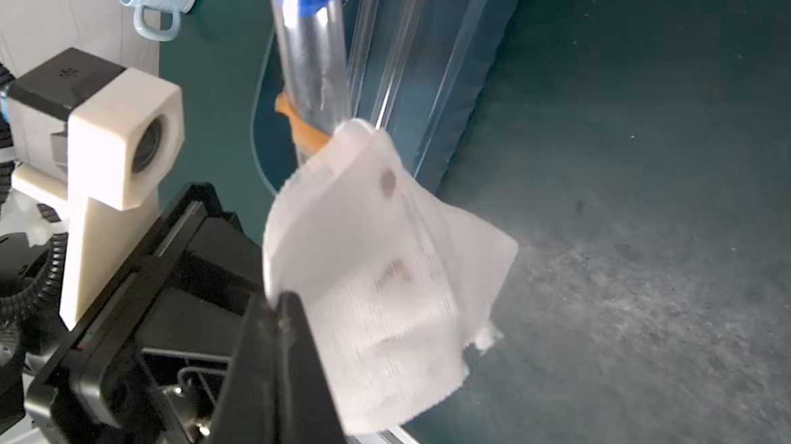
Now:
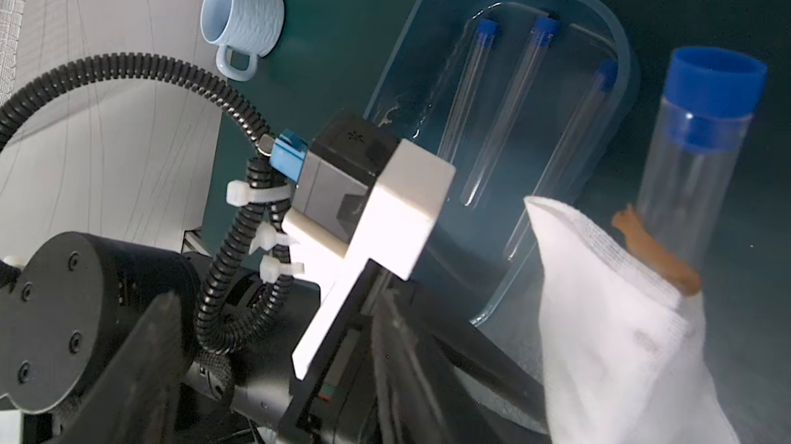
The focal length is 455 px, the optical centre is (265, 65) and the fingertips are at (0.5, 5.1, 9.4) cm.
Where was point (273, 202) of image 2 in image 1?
[14, 160]
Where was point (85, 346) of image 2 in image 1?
out of view
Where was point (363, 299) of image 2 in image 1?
[158, 242]
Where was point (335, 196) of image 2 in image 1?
[44, 139]
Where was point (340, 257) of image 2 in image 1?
[65, 201]
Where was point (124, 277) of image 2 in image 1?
out of view
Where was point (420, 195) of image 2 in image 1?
[119, 120]
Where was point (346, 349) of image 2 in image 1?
[118, 294]
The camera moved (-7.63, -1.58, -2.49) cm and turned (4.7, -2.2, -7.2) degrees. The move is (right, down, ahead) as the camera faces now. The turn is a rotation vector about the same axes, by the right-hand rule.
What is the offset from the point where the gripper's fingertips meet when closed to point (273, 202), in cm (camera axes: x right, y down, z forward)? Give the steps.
Same point in image 1: (14, 160)
Lens distortion: small
Corrected for the turn = (14, 160) rotated by (-4.7, 2.2, 7.2) degrees = (20, 166)
Disparity in x = 20 - 273 = -253 px
Pixels from centre = 20 - 265 = -245 px
Depth = (focal length · move right - pixels from centre · move ahead) / disparity = (455 · (-7.63) - (-245) · (-2.49)) / (-253) = (-3471.65 - 610.05) / (-253) = -4081.7 / (-253) = 16.1 cm
Right of the camera ≈ 0.3 cm
Down from the camera ≈ 4.5 cm
From the fingertips = (right, down, depth) - fingertips = (0.3, 4.5, 16.1) - (0.5, 5.1, 9.4) = (-0.2, -0.6, 6.7) cm
Would closing now pinch that exact spot? no
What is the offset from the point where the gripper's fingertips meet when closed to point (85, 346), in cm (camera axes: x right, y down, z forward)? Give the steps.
Same point in image 1: out of view, so can't triangulate
Depth by eye ≈ 15.0 cm
Right of the camera ≈ -6.0 cm
Down from the camera ≈ 8.7 cm
From the fingertips = (right, down, depth) - fingertips = (-6.0, 8.7, 15.0) - (0.5, 5.1, 9.4) = (-6.5, 3.6, 5.6) cm
Would closing now pinch that exact spot? no
